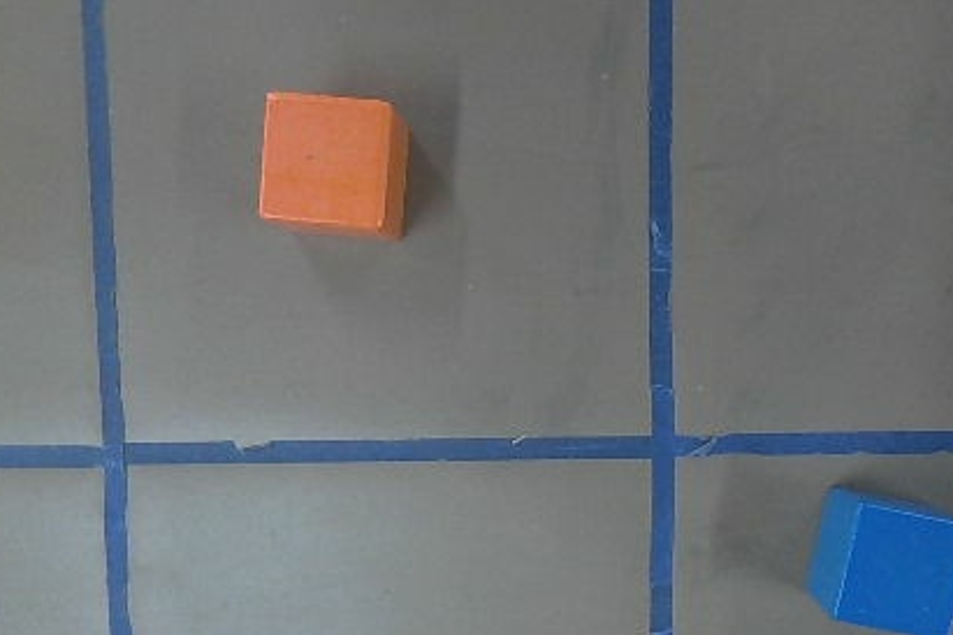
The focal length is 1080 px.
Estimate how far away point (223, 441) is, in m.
0.483
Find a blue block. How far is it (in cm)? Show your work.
Location: (891, 559)
Opposite edges: (879, 626), (904, 504)
Size in the image = sqrt((904 - 879)^2 + (626 - 504)^2) = 125 px
Physical size ≈ 5.0 cm
Distance from the camera = focal length * physical size / size in the image = 1080 * 5.0 / 125 = 43.2 cm
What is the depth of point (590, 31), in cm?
45.7
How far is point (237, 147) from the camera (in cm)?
46.7
